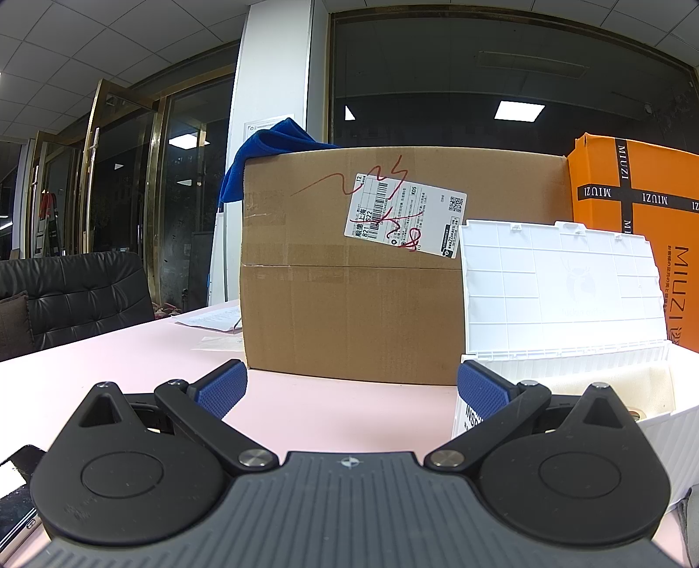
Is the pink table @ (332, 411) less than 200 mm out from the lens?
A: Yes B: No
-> B
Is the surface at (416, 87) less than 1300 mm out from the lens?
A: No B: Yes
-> A
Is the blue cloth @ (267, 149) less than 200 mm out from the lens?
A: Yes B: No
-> B
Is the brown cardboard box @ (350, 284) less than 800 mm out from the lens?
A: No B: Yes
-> B
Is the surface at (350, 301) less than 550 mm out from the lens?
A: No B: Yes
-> B
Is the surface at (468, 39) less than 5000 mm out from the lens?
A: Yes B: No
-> A
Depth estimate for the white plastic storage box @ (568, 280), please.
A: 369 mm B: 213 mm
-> B
